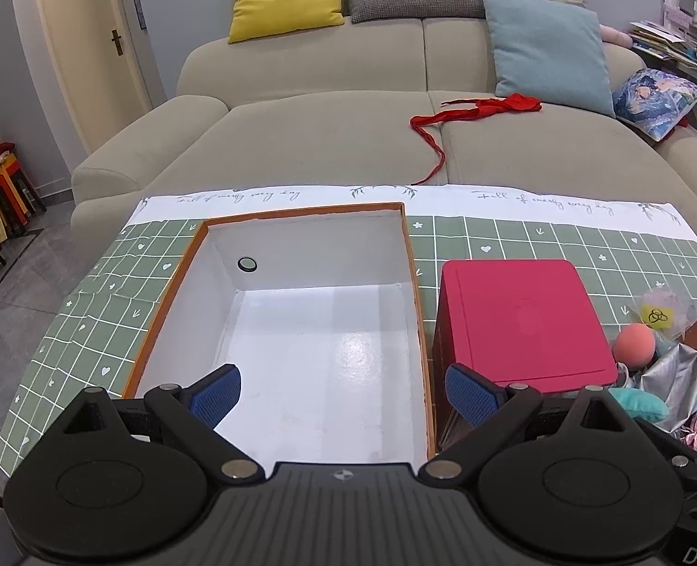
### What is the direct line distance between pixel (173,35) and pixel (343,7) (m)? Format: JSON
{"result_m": 0.782}

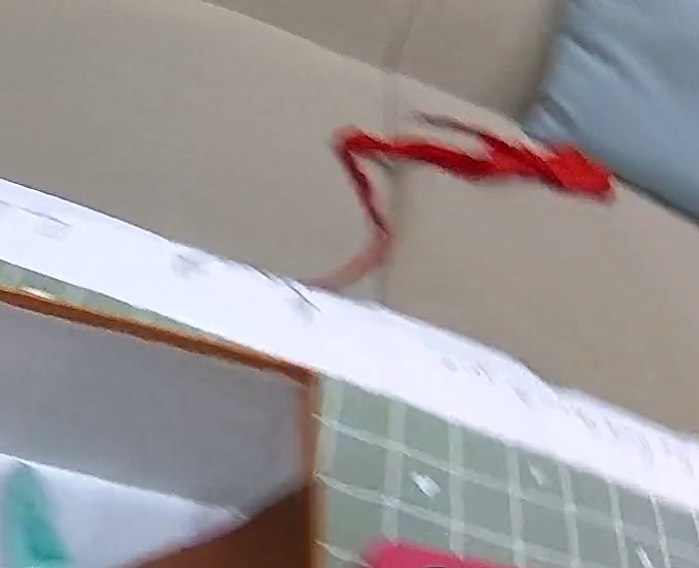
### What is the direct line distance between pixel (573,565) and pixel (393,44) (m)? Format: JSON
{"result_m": 0.892}

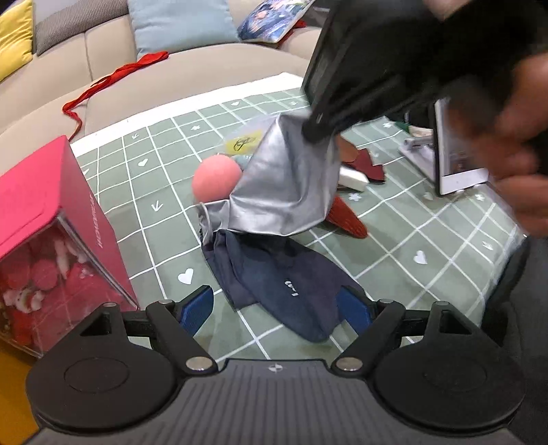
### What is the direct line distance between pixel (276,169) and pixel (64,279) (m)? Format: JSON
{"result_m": 0.159}

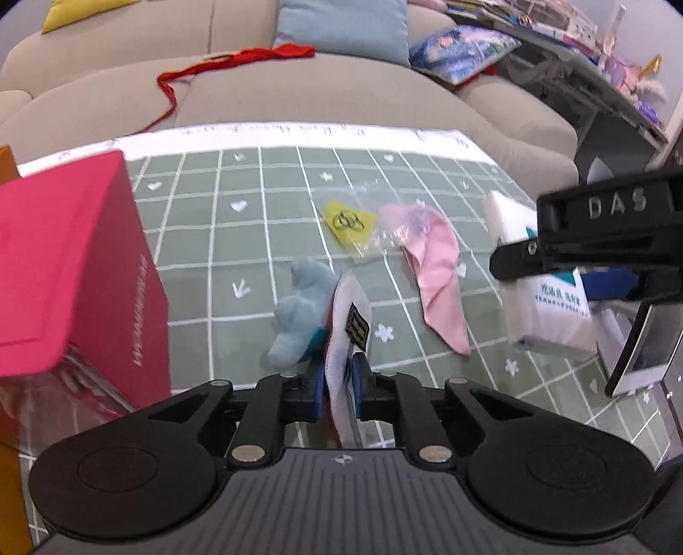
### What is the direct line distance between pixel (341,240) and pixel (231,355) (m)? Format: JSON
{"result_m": 0.132}

